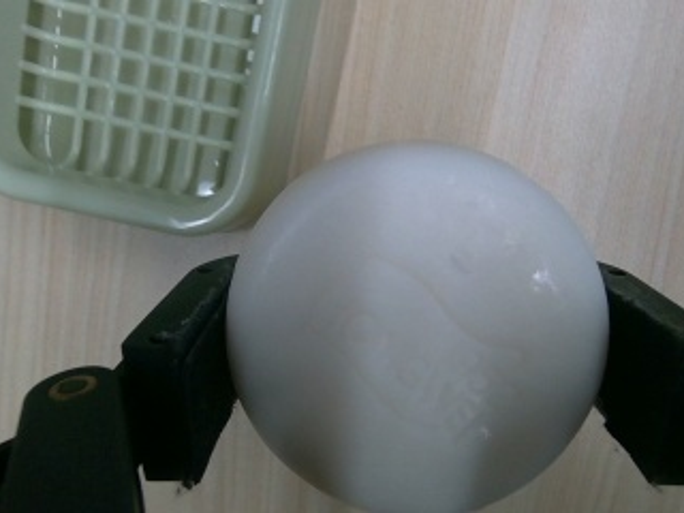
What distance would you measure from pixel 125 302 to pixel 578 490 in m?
0.176

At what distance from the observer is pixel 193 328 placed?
71mm

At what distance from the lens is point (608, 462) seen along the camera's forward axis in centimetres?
16.1

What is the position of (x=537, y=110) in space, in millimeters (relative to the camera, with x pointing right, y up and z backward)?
(63, 47, -146)

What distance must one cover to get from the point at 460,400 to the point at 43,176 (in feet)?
0.406

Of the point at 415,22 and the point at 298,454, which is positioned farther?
the point at 415,22

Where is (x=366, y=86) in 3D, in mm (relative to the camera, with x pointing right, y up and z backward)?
(8, 55, -149)

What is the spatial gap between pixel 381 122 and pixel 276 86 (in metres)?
0.042

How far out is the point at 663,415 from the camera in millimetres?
66

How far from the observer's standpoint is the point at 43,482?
51 mm

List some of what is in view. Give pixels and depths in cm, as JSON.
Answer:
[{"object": "pale green soap dish", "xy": [125, 105], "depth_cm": 13.8}, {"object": "round white soap bar", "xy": [420, 330], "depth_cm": 6.9}]

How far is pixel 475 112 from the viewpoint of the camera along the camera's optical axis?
0.147 m

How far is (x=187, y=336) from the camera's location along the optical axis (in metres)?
0.069

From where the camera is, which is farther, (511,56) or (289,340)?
(511,56)

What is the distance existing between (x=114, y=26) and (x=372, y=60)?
0.253ft

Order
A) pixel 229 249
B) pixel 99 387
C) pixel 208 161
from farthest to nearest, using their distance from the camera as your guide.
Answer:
pixel 229 249
pixel 208 161
pixel 99 387

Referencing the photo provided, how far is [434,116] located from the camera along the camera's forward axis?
0.486 ft

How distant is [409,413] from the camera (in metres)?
0.070
